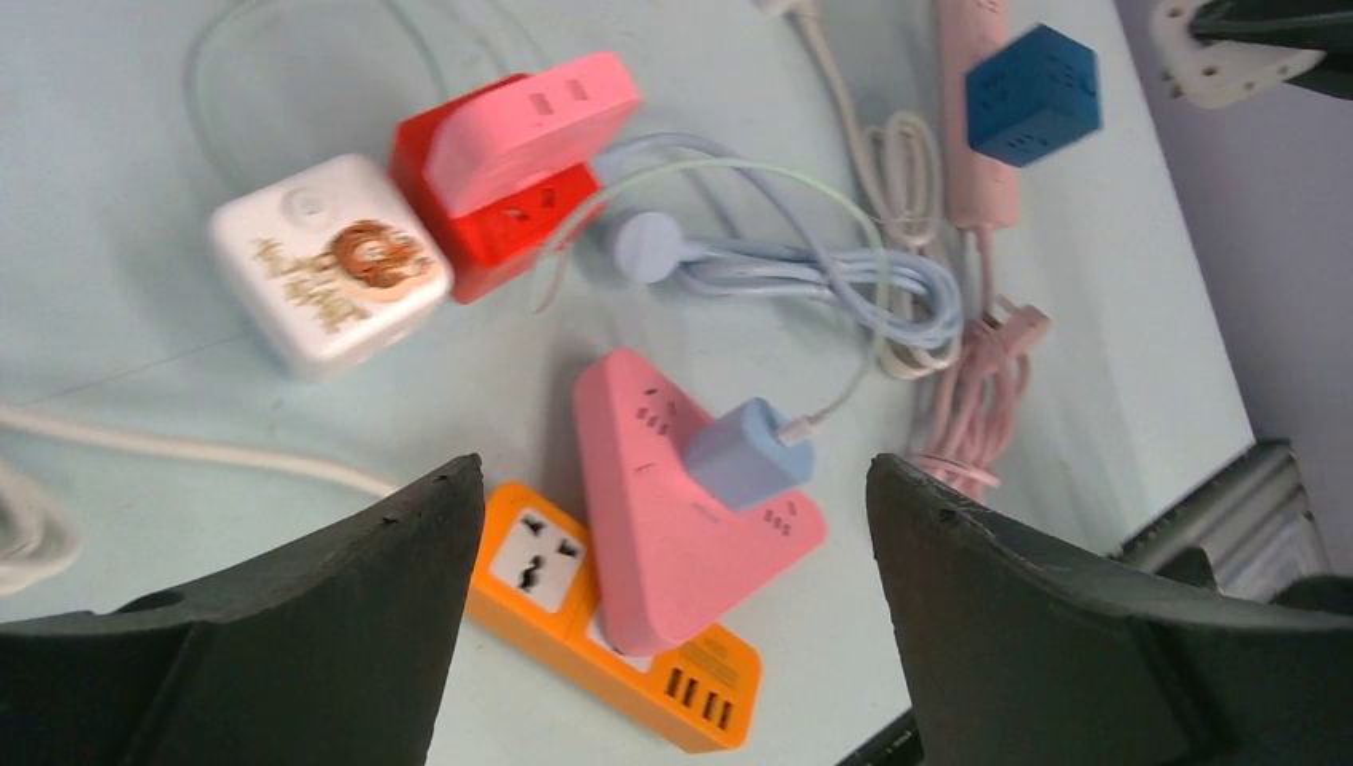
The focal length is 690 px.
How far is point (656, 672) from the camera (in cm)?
29.9
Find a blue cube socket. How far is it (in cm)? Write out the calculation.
Position in the image: (1036, 112)
Edges: (1006, 48), (1057, 149)
Size in pixels = √((1057 - 1006)² + (149 - 48)²) = 113 px
True size ≈ 7.5 cm
Depth = focal length · true size / size in pixels = 690 · 7.5 / 113 = 45.8 cm
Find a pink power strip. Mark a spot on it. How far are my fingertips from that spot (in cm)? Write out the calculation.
Where the fingertips would meet: at (674, 472), depth ≈ 14.9 cm
Pink power strip: at (688, 554), depth ≈ 29.7 cm
Forward = object depth - fingertip depth = 29.7 - 14.9 = 14.8 cm
Right of the fingertips ≈ 0.5 cm
Down from the fingertips ≈ 5.5 cm
Straight-line distance = √(forward² + right² + down²) = √(14.8² + 0.5² + 5.5²) = 15.8 cm
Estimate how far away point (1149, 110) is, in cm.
64.8
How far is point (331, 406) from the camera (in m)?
0.29
